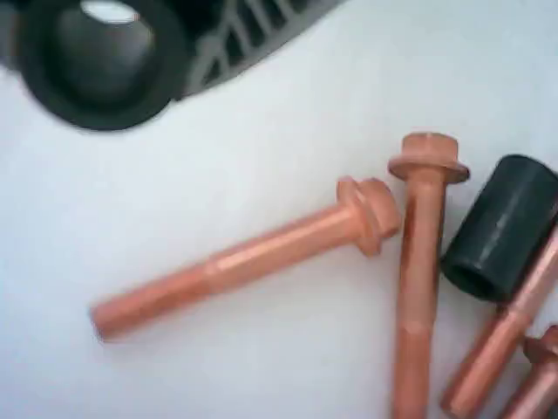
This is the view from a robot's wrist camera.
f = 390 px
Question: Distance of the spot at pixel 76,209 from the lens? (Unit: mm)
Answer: Around 229 millimeters

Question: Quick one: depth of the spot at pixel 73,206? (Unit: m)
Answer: Around 0.229 meters

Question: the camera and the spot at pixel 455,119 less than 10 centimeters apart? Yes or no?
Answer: No

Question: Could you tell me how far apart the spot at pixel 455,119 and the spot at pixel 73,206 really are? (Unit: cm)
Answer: Around 22.0 centimeters

